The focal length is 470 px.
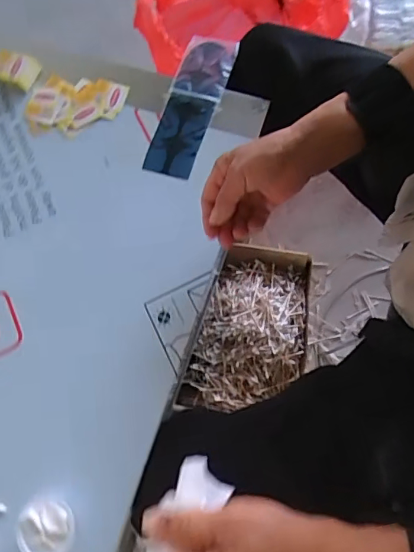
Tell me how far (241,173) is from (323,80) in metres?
0.196

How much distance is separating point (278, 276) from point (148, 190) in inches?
16.76

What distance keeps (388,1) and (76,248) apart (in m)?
0.824

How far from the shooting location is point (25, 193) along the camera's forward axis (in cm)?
56.5

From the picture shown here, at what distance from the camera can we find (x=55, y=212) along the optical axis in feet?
1.844

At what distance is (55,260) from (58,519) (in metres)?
0.277

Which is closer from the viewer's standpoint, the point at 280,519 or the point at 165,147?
the point at 280,519

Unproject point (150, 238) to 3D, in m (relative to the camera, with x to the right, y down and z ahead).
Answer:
(-0.070, -0.047, 0.581)

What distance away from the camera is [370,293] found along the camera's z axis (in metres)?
0.952

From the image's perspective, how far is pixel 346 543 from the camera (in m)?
0.311

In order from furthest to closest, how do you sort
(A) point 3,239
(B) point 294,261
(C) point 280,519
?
(B) point 294,261 > (A) point 3,239 > (C) point 280,519

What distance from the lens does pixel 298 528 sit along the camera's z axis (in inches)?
12.46

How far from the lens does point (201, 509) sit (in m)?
0.332

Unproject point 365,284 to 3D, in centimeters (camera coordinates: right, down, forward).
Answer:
(31.7, 1.7, 95.3)

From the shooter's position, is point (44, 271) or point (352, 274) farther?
point (352, 274)

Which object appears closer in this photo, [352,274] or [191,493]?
[191,493]

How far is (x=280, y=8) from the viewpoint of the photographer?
94.4 cm

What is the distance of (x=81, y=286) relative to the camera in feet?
1.930

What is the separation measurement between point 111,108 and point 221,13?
19.47 inches

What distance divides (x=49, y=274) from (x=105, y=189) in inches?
4.90

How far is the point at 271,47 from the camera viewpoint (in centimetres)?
55.8

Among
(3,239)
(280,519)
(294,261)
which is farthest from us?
(294,261)

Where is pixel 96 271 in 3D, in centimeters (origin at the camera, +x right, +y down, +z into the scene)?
(-13.8, -0.6, 58.6)
